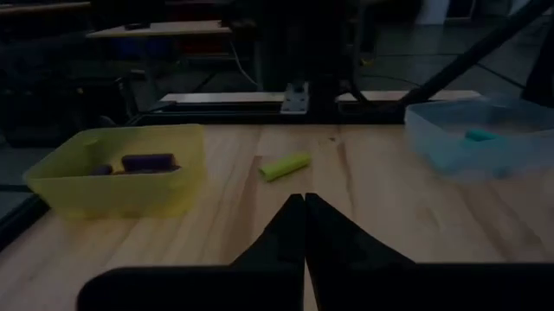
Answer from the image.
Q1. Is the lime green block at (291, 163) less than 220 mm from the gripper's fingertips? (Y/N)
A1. N.

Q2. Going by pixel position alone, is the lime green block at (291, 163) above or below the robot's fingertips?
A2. In the 2D image, the lime green block at (291, 163) is above the robot's fingertips.

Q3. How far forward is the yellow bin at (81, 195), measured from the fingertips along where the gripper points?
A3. Approx. 184 mm.

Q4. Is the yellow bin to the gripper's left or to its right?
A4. I'm going with left.

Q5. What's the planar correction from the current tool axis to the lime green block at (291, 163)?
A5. The gripper should go 6 mm to the right and 89 mm down.

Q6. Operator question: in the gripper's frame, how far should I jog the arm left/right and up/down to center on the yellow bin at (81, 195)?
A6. To line the gripper up with the yellow bin at (81, 195) in its own frame, it should move 234 mm to the left and 92 mm down.

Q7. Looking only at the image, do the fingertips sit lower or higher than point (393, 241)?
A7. In the image, the fingertips appear higher than point (393, 241).

